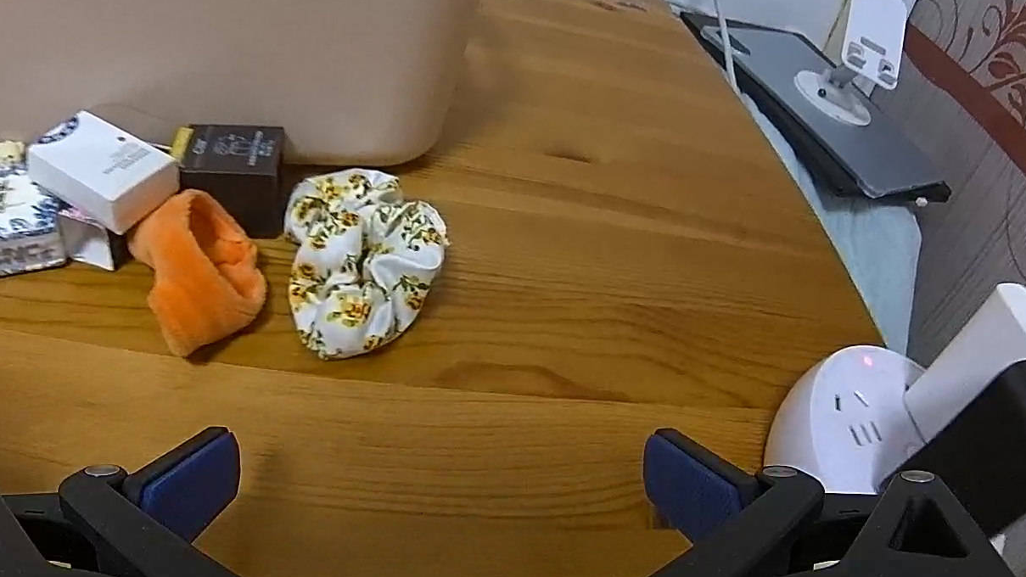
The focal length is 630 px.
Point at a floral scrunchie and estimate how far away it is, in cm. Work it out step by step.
Location: (364, 260)
Edges: (291, 267), (444, 259)
Apparent size = √((444 − 291)² + (267 − 259)²) = 153 px
True size ≈ 5.3 cm
Distance from the camera = focal length × true size ÷ apparent size = 630 × 5.3 ÷ 153 = 21.8 cm
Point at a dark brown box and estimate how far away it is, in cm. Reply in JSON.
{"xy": [233, 165], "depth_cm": 21.6}
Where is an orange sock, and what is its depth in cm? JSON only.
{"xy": [203, 269], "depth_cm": 18.4}
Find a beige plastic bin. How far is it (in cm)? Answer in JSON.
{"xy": [182, 4], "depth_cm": 19.0}
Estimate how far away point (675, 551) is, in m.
0.176
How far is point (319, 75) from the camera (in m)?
0.224
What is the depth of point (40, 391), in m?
0.172
